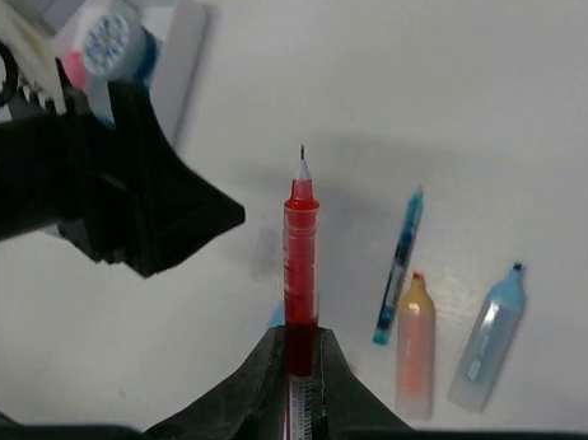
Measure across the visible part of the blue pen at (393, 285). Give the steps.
Physical size: about 12.0 cm
Opposite edges: (378, 344), (420, 187)
Apparent size = sqrt((420 - 378)^2 + (344 - 187)^2) = 163 px
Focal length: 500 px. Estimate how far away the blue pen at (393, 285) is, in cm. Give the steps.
Depth = focal length * physical size / apparent size = 500 * 12.0 / 163 = 36.8 cm
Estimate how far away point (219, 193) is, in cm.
29.9
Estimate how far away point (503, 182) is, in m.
0.347
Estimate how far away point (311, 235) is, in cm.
12.6
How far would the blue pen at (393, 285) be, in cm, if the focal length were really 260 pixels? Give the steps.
Depth = focal length * physical size / apparent size = 260 * 12.0 / 163 = 19.1 cm
